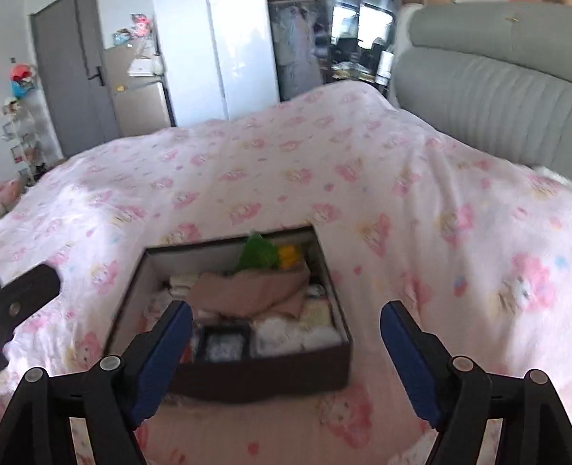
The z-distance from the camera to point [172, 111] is 191 cm.
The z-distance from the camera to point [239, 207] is 70 cm.
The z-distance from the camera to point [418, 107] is 103 cm.
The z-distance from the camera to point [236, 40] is 164 cm.
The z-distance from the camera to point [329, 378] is 31 cm.
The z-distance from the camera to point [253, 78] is 181 cm.
